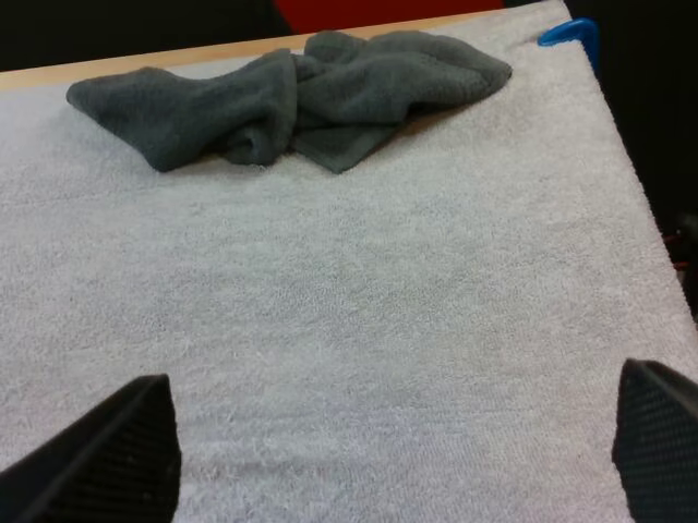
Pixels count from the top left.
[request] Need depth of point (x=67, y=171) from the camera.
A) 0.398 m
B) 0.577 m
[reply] B
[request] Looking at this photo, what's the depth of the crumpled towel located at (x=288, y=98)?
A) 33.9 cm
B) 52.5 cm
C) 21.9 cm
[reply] B
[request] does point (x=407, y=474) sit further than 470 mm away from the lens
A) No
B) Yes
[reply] A
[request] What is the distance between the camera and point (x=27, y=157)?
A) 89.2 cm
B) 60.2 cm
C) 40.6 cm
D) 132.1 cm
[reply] B
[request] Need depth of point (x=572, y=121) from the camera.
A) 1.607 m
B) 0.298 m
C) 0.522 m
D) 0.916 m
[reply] C
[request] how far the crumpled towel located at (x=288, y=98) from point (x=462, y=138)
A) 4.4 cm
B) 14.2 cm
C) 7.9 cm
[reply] B
